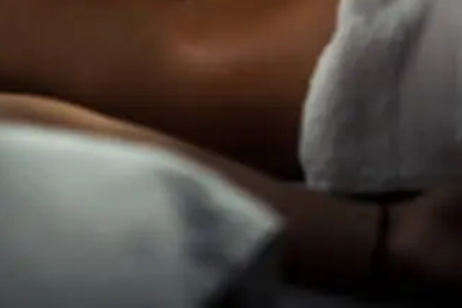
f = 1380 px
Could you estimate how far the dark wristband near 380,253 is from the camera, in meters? 1.049 m
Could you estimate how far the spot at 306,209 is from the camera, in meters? 1.050 m
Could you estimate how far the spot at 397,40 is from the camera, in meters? 1.110 m
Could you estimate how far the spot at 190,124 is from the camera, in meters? 1.098 m
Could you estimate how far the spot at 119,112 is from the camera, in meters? 1.100 m
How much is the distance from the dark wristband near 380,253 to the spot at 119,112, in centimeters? 23.0 cm
